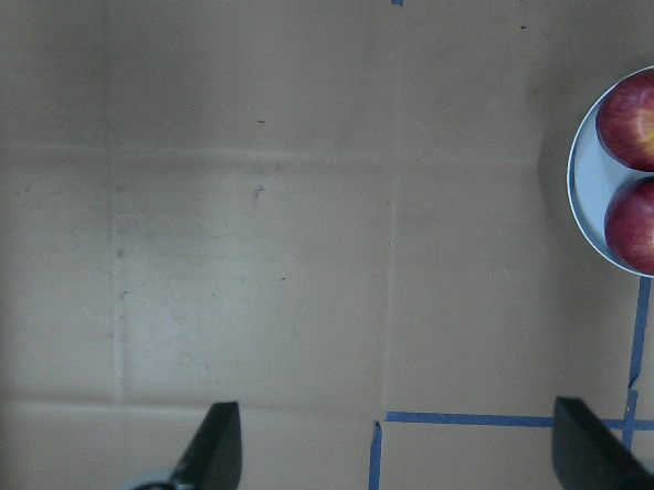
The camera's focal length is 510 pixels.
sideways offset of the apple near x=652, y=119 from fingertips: 21 cm right
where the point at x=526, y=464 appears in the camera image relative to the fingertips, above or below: below
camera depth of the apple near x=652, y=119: 38 cm
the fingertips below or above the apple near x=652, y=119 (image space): below
